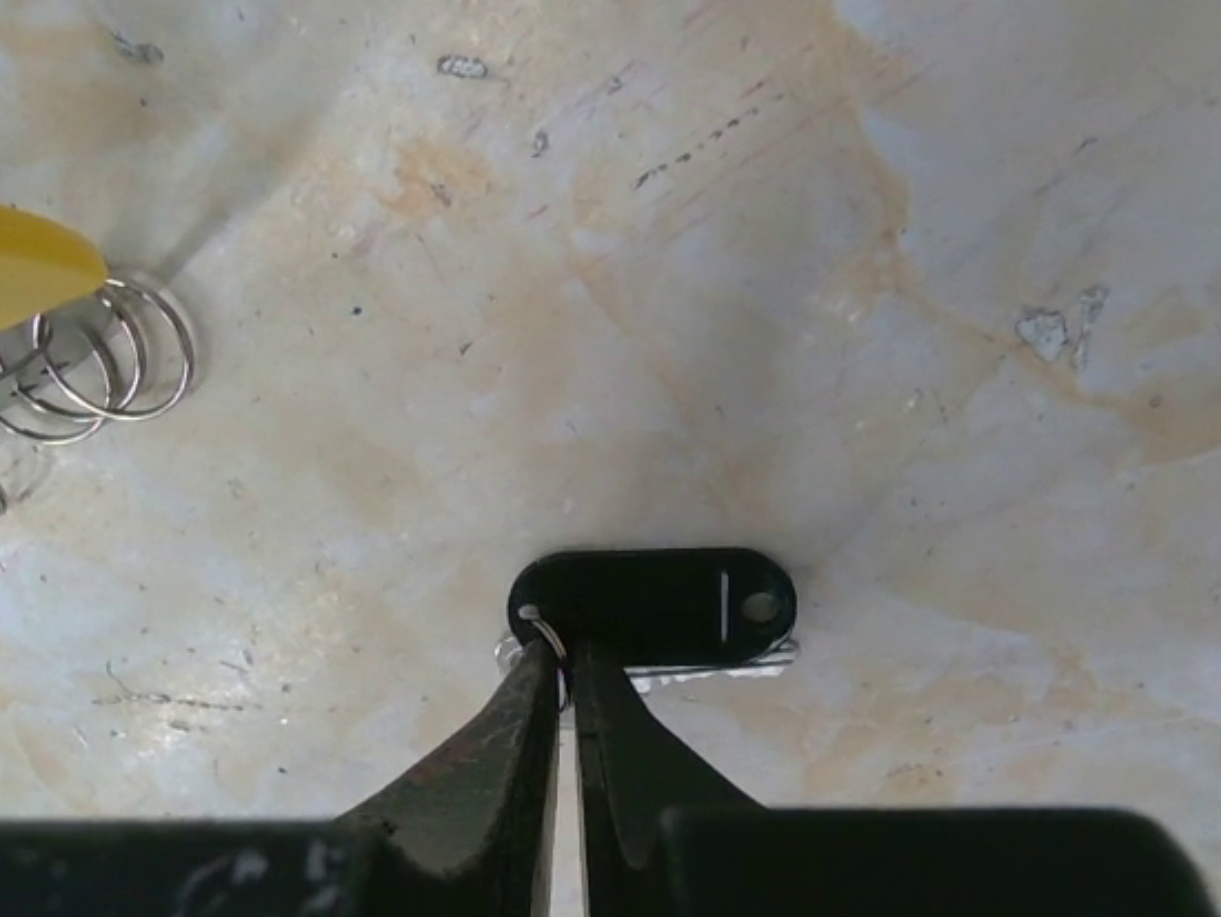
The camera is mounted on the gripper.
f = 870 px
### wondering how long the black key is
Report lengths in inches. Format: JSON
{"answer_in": 1.9}

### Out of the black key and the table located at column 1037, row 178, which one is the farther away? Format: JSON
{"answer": "black key"}

